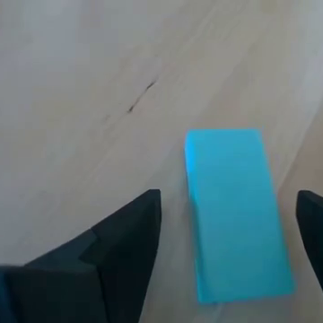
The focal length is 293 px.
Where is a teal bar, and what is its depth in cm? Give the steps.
Pixel: (237, 211)
Endpoints: (231, 129), (246, 298)
Span in pixels = √((246 - 231)² + (298 - 129)²) = 170 px
Physical span ≈ 6.1 cm
Distance = focal length · physical span / span in pixels = 293 · 6.1 / 170 = 10.5 cm
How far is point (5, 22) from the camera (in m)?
0.124
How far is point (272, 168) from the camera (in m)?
0.115
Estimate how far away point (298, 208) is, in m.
0.107
